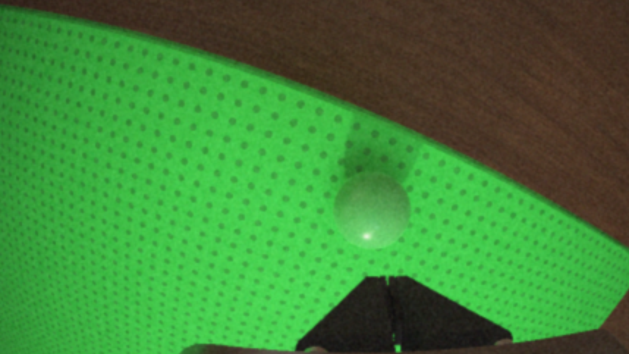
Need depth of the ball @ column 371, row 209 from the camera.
16.1 centimetres

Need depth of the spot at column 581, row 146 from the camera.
90.8 centimetres

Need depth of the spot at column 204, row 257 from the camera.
22.2 centimetres

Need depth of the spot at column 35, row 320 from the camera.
26.6 centimetres

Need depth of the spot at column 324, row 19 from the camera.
84.7 centimetres

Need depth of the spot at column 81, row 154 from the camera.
20.1 centimetres

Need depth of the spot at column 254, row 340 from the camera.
24.7 centimetres

